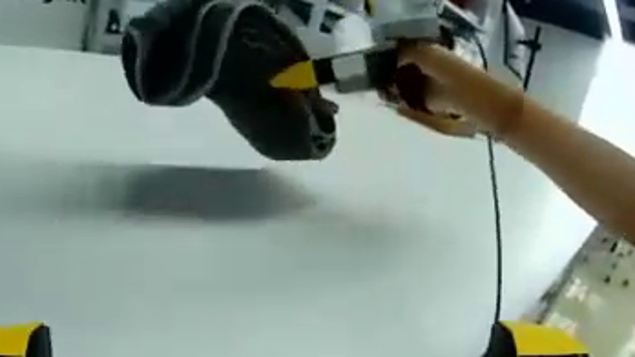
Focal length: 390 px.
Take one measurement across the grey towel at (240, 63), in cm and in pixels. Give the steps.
Real span ≈ 11.0 cm
Edges: (221, 106), (266, 6)
Span in the image = √((266 - 221)² + (106 - 6)²) = 110 px
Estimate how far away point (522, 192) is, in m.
0.805
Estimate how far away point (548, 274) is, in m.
0.397
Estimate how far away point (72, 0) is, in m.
2.303
